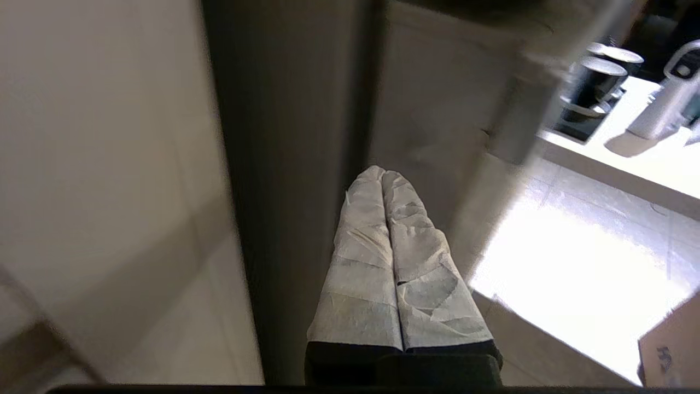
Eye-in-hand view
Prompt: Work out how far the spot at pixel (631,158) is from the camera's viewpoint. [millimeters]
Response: 679 mm

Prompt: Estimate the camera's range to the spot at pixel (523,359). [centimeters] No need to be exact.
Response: 123 cm

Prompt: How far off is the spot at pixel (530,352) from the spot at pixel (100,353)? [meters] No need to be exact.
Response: 1.41 m

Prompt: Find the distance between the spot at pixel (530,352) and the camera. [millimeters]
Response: 1250 mm

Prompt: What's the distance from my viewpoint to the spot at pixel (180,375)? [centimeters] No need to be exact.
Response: 21 cm

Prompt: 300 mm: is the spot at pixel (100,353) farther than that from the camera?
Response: nope

